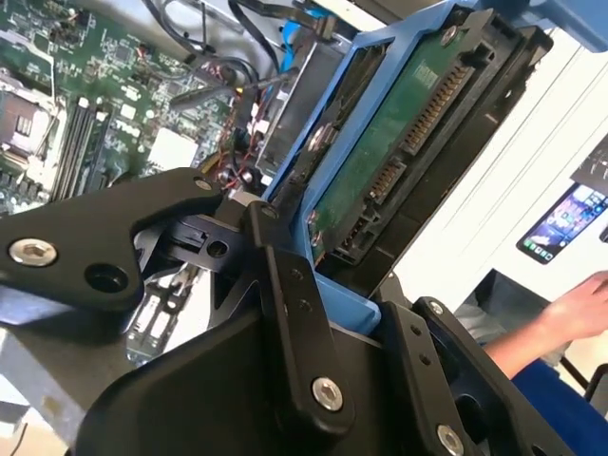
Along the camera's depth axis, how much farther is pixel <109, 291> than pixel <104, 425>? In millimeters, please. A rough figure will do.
roughly 20 millimeters
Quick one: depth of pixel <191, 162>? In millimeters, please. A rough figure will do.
roughly 445 millimeters
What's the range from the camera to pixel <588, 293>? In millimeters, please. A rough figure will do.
roughly 726 millimeters
